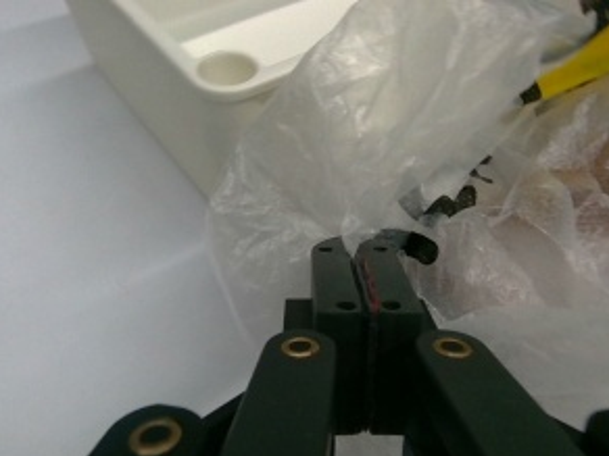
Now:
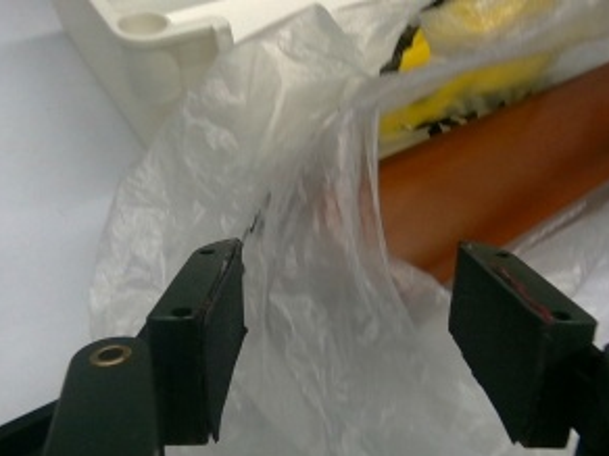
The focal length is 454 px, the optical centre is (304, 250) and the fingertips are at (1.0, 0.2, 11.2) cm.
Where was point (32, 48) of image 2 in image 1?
[61, 88]
